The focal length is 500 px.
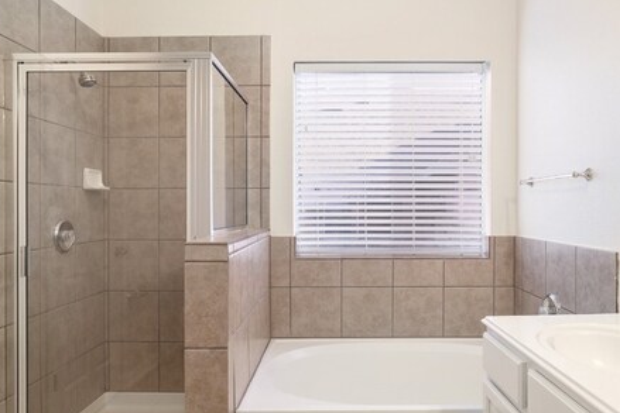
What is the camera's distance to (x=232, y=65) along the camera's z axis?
2.81 meters

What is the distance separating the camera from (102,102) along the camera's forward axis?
220 centimetres

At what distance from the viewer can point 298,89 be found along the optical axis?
286 cm

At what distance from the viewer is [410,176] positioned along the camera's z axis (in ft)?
9.29

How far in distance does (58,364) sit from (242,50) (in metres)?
1.82

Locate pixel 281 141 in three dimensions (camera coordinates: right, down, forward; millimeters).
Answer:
(-156, -357, 2814)

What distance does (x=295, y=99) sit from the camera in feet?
9.35

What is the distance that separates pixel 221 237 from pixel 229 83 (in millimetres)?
787

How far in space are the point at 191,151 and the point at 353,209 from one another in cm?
115

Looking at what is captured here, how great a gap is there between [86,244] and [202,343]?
2.88ft

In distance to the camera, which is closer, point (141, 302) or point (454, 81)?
point (141, 302)

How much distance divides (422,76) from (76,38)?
71.7 inches

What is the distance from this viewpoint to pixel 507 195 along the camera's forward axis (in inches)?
109

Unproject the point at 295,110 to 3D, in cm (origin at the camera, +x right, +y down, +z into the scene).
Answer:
(-8, -53, 285)

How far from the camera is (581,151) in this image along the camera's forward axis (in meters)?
2.03

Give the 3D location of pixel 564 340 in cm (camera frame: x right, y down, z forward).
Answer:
(76, 40, 147)

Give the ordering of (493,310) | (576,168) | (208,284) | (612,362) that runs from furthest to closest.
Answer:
(493,310) → (576,168) → (208,284) → (612,362)

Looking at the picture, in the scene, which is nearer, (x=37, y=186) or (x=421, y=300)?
(x=37, y=186)

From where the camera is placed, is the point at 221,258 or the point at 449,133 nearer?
the point at 221,258

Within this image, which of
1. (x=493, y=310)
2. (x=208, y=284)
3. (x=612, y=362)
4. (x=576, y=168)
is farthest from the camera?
(x=493, y=310)

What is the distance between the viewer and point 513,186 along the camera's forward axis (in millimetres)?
2763

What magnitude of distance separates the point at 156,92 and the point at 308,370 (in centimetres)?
152

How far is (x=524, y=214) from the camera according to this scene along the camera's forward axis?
104 inches
